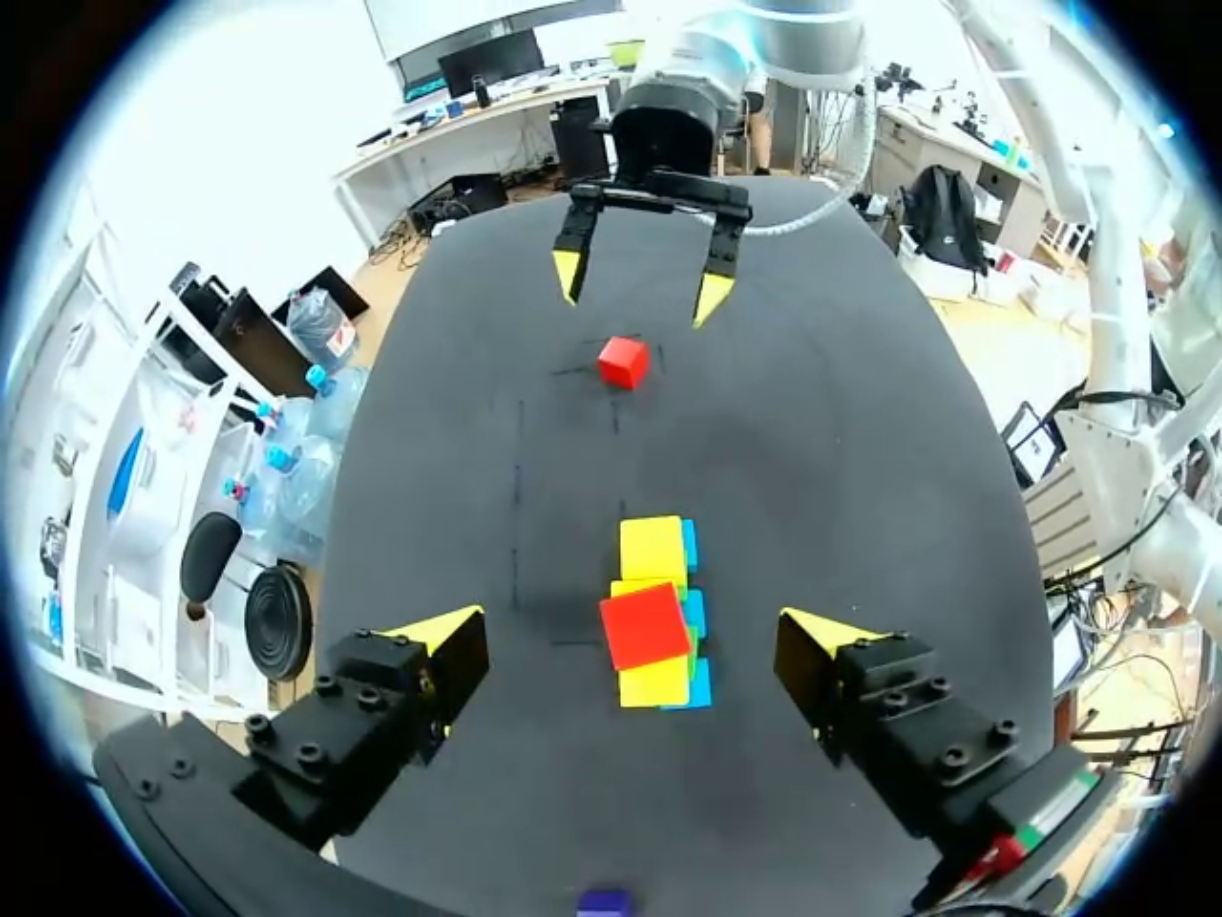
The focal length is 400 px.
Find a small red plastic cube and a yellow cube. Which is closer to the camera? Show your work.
Small red plastic cube: pixel (625, 358), depth ~ 32.3 cm
Yellow cube: pixel (652, 543), depth ~ 19.2 cm
Compare the depths: 19.2 < 32.3
Answer: yellow cube
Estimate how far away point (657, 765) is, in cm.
21.2
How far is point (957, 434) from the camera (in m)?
0.285
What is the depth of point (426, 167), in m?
2.148
